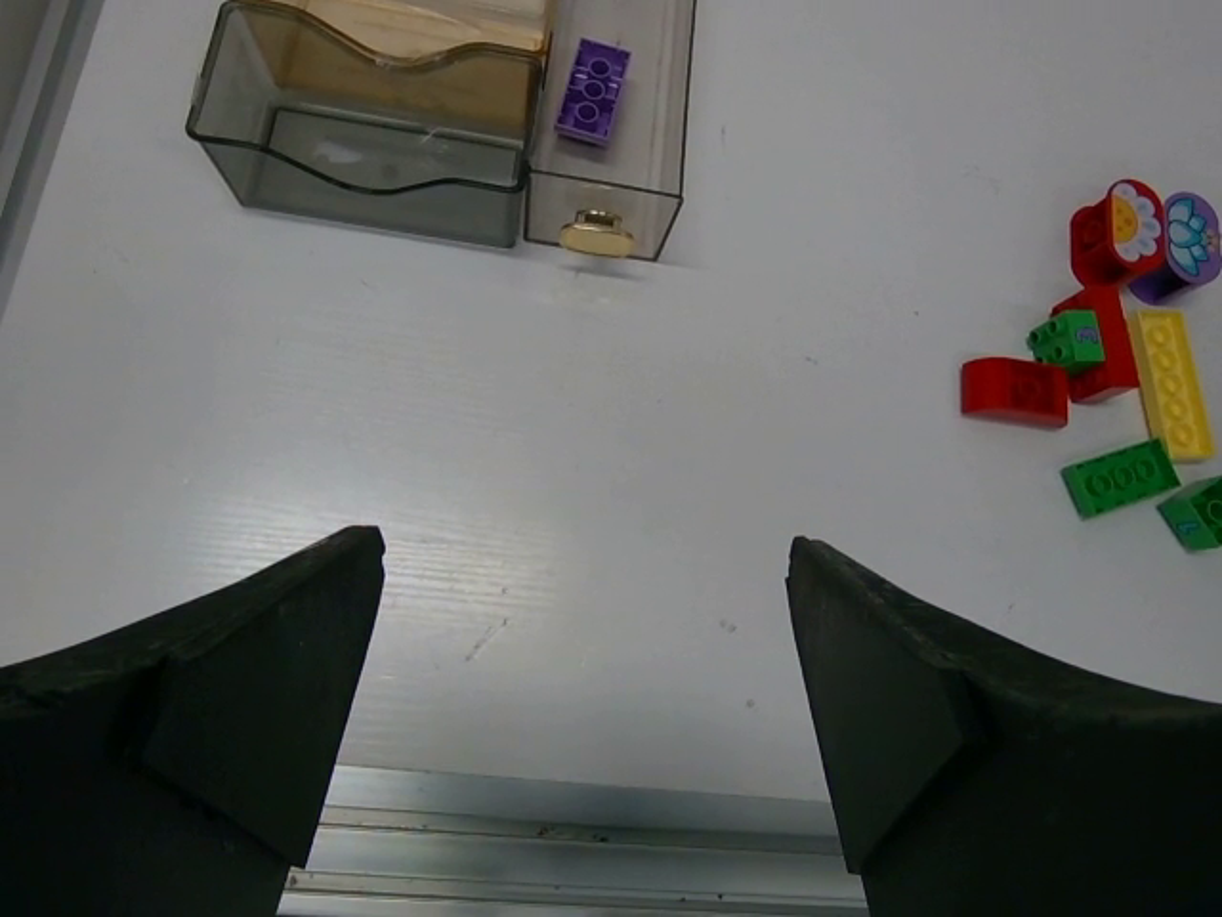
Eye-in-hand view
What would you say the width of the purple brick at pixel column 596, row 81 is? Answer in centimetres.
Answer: About 3.1 cm.
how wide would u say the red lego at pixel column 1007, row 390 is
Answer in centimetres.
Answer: About 3.5 cm.
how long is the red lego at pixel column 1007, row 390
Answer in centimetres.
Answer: About 6.0 cm.
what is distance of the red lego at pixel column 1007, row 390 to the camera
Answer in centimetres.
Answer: About 42.3 cm.
